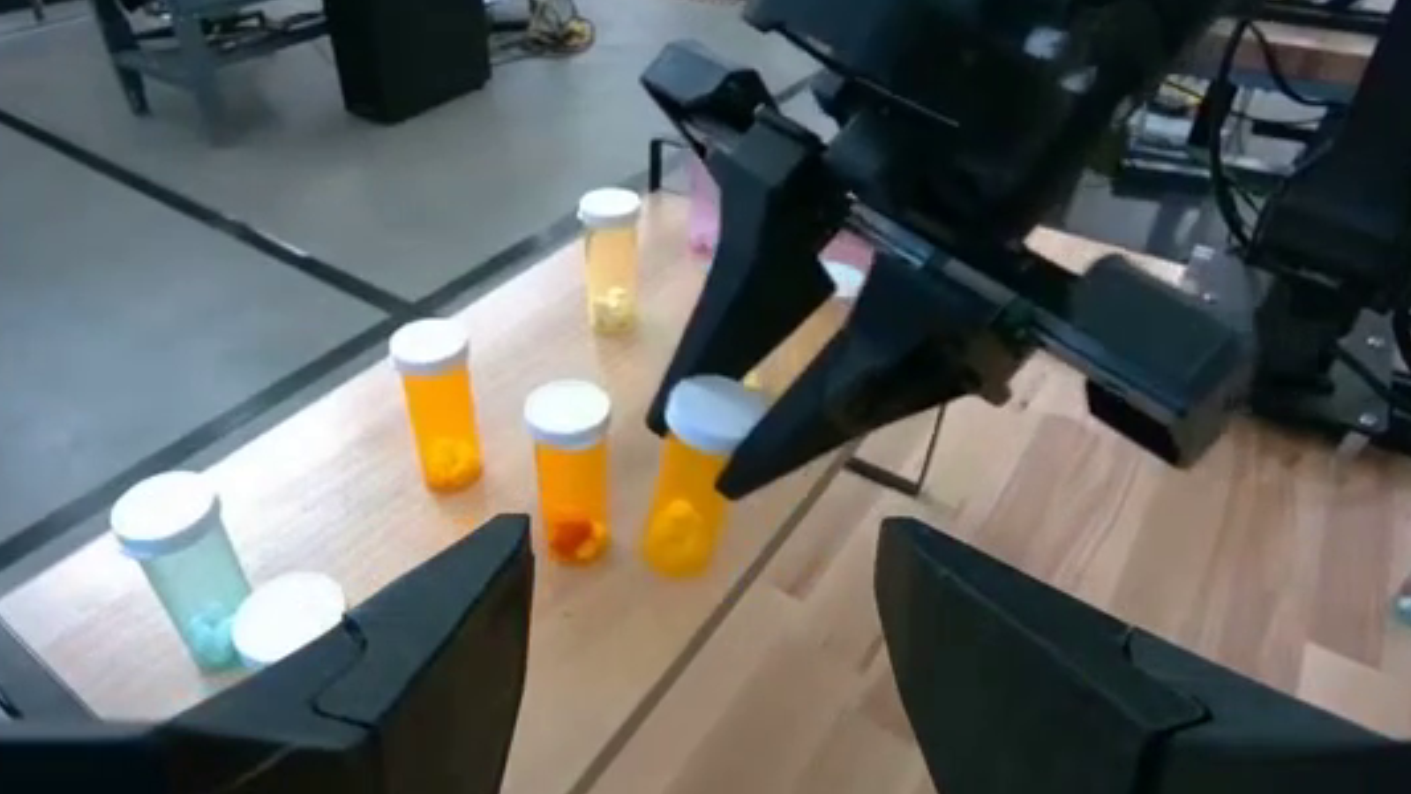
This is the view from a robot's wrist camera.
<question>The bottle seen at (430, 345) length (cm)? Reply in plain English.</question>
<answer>It's about 6.2 cm long.</answer>
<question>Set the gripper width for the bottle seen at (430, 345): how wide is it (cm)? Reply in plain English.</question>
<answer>It's about 2.1 cm across.</answer>
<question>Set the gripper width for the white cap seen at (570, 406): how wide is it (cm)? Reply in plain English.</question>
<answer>Just about 2.6 cm.</answer>
